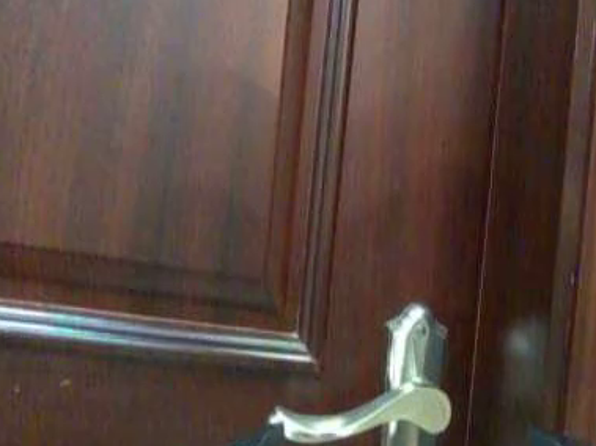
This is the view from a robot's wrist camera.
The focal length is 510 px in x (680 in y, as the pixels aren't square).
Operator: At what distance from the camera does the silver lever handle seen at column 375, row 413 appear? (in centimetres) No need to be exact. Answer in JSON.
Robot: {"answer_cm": 31}
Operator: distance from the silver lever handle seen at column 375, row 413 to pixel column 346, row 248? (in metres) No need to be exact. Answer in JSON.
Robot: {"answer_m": 0.09}
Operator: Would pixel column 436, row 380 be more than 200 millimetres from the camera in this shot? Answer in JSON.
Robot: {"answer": true}
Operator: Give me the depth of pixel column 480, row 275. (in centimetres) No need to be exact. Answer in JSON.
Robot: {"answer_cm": 36}
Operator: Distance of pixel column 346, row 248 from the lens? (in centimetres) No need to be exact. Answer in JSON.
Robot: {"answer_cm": 36}
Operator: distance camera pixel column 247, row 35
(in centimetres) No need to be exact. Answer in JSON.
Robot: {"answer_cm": 36}
